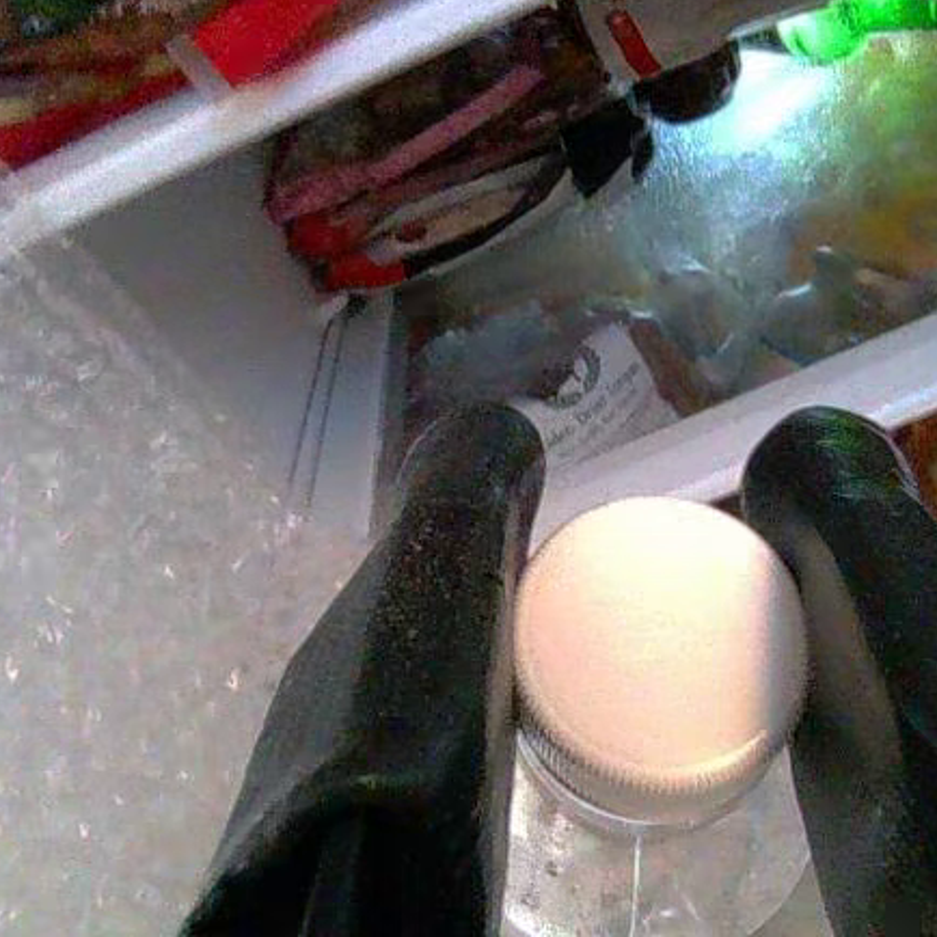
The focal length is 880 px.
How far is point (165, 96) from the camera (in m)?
0.188
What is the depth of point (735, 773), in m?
0.073
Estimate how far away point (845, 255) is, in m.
0.461
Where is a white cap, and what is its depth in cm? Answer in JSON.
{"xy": [663, 666], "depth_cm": 7.6}
